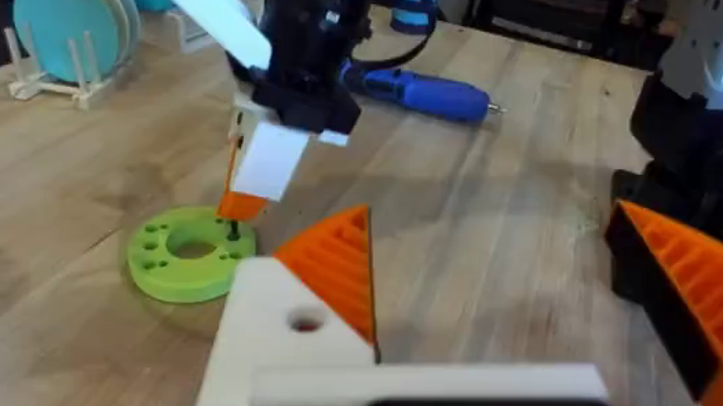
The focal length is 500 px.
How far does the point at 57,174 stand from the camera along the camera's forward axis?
45.8 cm

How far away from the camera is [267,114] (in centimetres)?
28.6

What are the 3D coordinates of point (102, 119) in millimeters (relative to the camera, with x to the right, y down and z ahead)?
(-275, -90, 540)

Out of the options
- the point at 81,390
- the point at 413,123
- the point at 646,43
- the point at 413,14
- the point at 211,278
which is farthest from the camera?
the point at 646,43

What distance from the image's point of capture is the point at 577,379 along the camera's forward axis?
10.4 cm

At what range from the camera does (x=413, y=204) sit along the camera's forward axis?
0.48 metres

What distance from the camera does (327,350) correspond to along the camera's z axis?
123 millimetres

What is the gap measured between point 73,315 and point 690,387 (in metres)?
0.35

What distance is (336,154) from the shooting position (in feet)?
1.74

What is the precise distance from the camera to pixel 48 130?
20.21 inches

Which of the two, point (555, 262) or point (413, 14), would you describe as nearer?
point (555, 262)

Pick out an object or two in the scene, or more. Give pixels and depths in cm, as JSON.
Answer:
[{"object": "screw", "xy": [234, 229], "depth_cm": 39.0}]

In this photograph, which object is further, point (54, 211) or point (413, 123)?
point (413, 123)

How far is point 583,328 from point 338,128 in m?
0.24

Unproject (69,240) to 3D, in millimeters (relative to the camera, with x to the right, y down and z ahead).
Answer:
(-225, 29, 395)

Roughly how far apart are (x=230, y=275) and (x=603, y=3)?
1.70 meters

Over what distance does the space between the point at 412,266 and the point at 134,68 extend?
0.46 metres

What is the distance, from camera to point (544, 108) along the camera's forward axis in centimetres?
68.2
